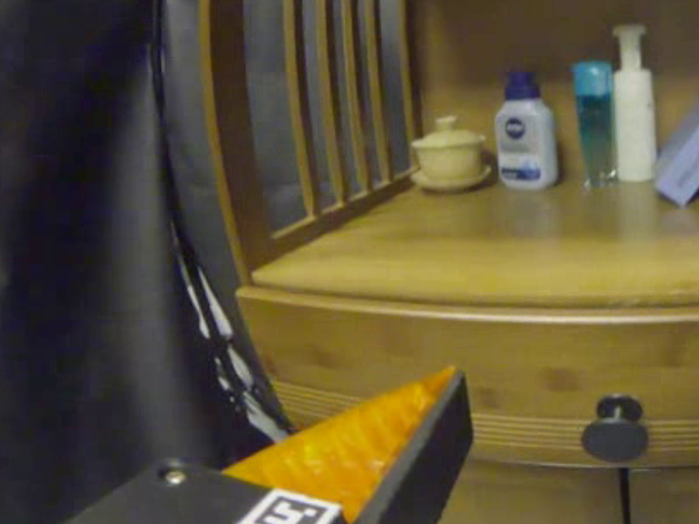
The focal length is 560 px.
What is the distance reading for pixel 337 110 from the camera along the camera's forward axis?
0.519 m

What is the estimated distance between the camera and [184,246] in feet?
3.047

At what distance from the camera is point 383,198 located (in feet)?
1.986

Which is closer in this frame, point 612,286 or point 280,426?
point 612,286

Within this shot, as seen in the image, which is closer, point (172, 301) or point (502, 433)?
point (502, 433)

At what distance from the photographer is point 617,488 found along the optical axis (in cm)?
34.3

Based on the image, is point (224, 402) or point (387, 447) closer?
point (387, 447)

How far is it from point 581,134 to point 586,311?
0.307 m

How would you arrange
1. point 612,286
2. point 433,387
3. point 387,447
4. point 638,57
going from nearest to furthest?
point 387,447, point 433,387, point 612,286, point 638,57

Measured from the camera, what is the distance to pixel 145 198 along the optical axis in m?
0.834

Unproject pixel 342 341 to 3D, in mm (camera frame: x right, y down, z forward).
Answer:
(-8, 61, 387)

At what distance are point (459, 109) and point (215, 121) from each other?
0.360m

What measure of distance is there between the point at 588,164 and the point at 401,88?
25.7 centimetres

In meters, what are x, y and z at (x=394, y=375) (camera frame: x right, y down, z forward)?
(0.025, 0.086, 0.376)

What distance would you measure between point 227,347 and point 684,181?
87.8 centimetres

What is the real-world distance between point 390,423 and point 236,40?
14.29 inches

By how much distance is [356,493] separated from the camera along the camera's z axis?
0.342 feet

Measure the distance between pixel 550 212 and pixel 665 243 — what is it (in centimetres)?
13.8

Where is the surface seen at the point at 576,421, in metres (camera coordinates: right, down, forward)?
(0.130, 0.119, 0.322)

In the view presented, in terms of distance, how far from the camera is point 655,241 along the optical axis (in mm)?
350

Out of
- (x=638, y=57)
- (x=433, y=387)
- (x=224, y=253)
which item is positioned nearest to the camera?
(x=433, y=387)

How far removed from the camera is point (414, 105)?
2.170ft

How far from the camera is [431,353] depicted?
35.1 cm
